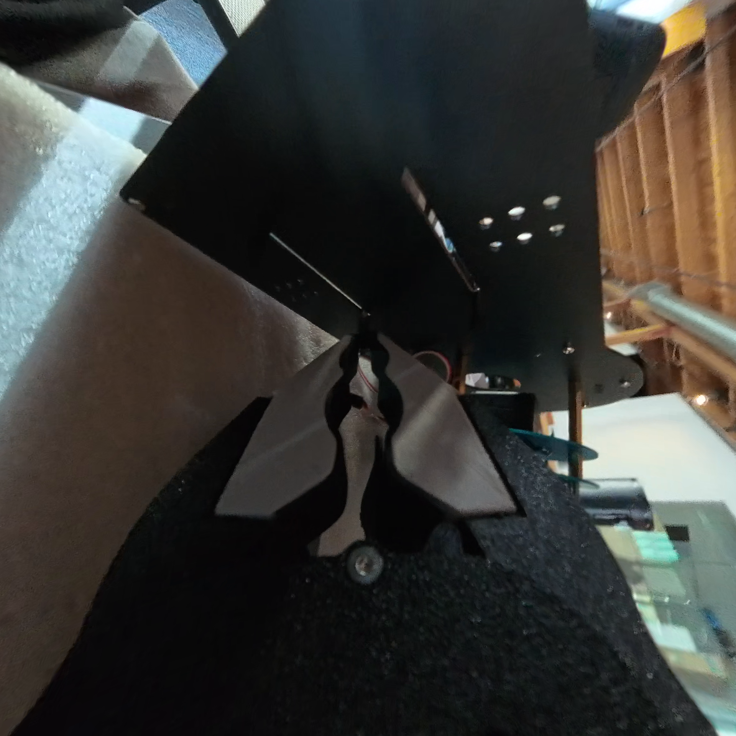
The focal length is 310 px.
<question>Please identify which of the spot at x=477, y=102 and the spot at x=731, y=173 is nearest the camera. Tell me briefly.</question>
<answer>Should be the spot at x=477, y=102.</answer>
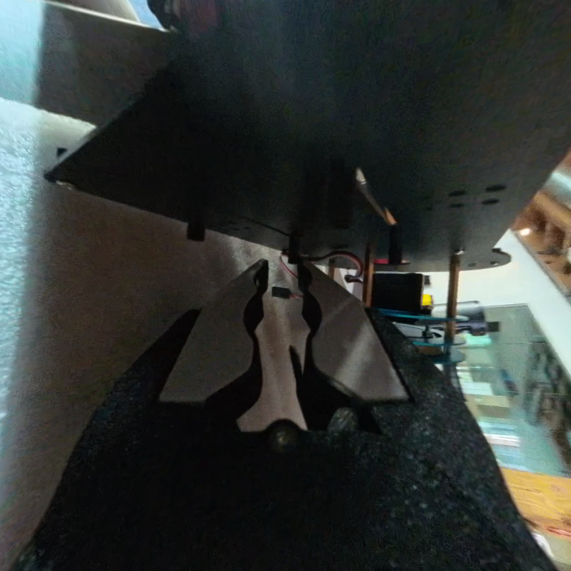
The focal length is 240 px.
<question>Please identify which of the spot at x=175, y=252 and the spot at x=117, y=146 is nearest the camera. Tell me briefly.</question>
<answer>Should be the spot at x=117, y=146.</answer>
